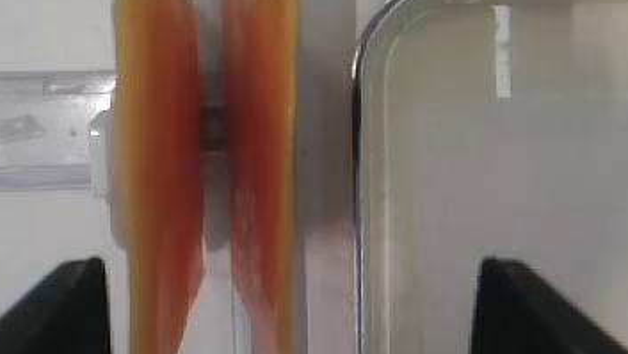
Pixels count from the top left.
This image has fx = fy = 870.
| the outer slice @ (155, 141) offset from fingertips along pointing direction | 0.052 m |
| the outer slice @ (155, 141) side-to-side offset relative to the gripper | 0.026 m left |
